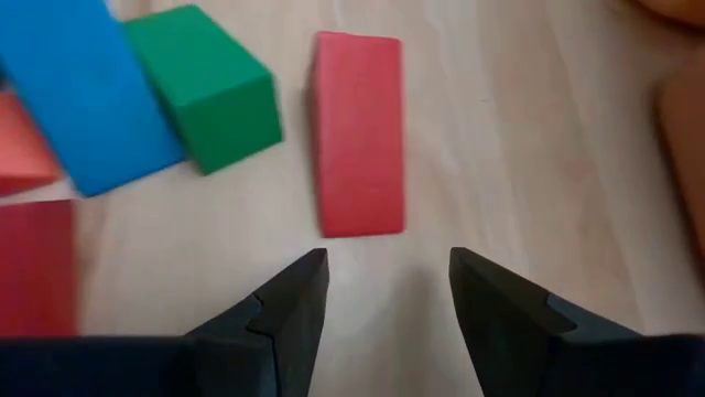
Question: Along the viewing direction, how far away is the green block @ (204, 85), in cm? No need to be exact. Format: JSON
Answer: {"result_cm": 10}

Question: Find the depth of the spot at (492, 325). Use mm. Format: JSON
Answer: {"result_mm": 79}

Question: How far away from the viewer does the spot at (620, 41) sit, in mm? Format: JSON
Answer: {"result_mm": 199}

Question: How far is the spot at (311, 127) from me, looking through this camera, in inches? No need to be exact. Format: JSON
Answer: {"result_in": 5}

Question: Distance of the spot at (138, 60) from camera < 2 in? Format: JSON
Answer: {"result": false}

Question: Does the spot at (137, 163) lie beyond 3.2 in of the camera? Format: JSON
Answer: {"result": true}

